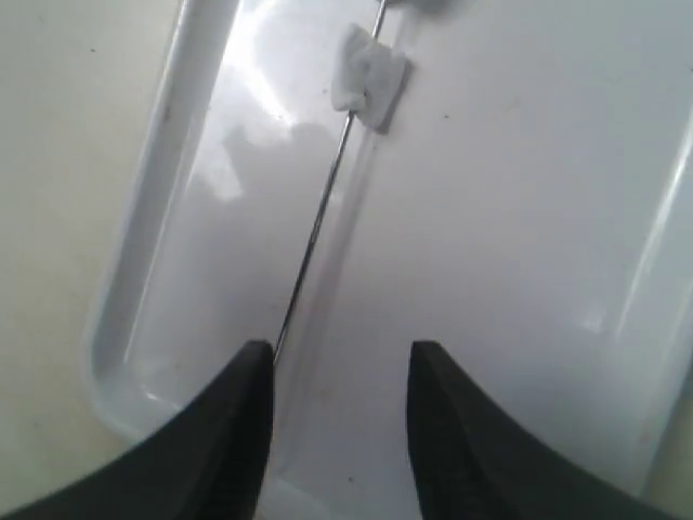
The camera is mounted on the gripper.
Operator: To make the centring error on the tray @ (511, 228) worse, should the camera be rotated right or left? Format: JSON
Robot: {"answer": "left"}
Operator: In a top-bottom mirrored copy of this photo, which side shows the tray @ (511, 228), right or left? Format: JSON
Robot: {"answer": "right"}
